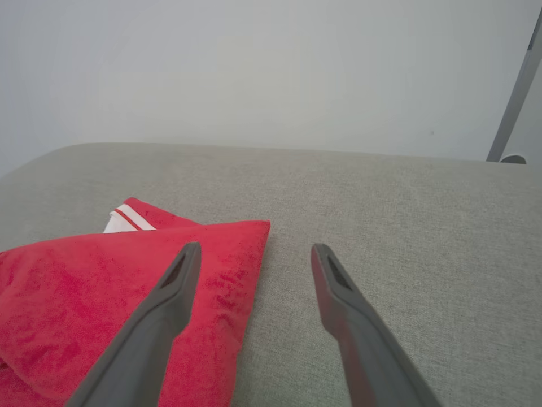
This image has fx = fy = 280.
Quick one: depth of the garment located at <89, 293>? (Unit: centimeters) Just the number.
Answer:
17.1
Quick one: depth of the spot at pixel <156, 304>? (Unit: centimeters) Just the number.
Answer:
7.3
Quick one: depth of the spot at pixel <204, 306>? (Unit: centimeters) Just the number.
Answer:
15.9
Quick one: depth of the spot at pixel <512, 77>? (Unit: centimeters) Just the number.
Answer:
45.8
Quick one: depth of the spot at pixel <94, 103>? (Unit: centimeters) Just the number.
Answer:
69.9
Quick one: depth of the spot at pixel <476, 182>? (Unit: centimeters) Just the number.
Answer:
30.2
